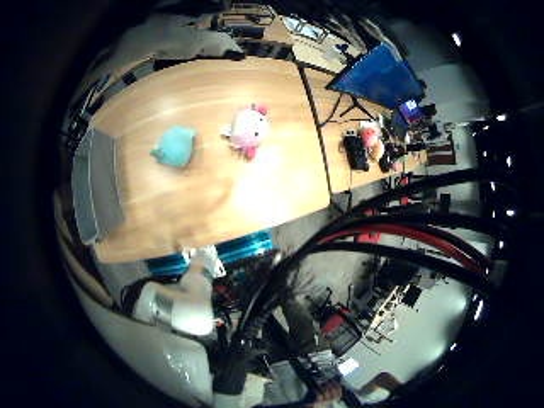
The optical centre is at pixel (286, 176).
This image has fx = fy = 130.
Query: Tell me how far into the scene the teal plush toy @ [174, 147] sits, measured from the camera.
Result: 0.262 meters.
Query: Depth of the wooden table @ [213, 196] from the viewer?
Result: It's about 0.373 meters away.
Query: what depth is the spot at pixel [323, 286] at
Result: 1.508 meters or so.
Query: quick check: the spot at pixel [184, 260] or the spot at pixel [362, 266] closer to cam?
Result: The spot at pixel [184, 260] is closer to the camera.
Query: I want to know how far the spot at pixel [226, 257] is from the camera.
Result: It's 0.444 meters away.
